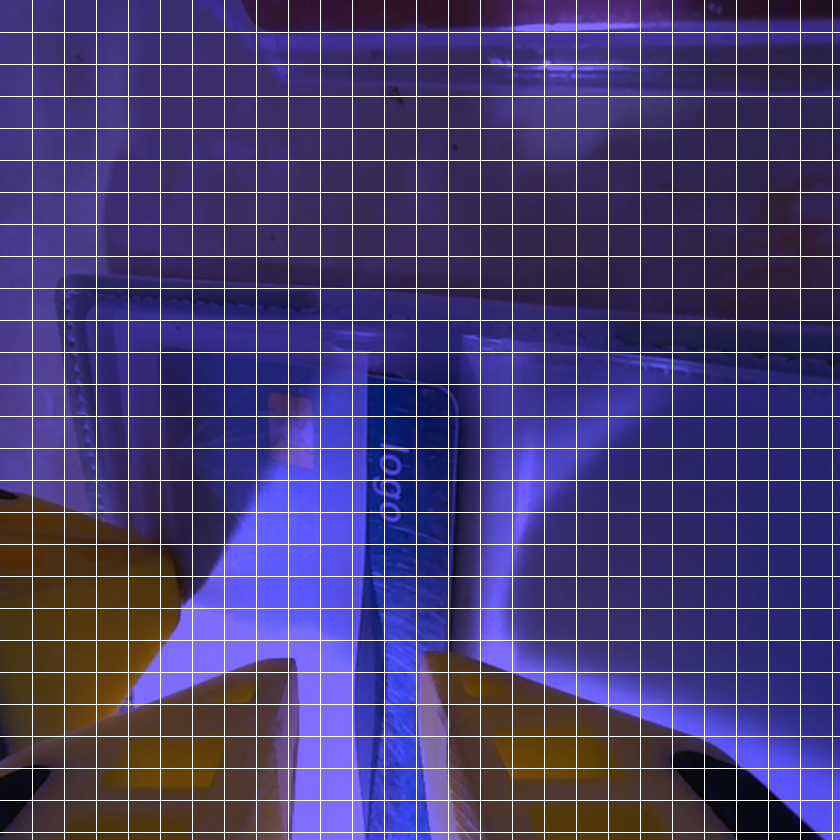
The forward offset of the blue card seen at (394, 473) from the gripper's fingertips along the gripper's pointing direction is 1.4 centimetres.
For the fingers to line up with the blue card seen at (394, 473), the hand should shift 0.5 centimetres right.
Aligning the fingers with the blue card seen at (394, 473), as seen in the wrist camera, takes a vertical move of 2.6 centimetres up.
